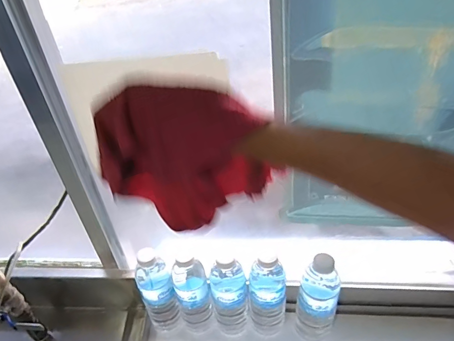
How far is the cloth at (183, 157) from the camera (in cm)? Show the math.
Opposite edges: (99, 167), (271, 167)
Actual span ≈ 22.5 cm
Span in pixels = 271 − 99 = 172 px
Focal length ≈ 370 px
Distance from the camera = focal length × actual span / span in pixels = 370 × 22.5 / 172 = 48.4 cm
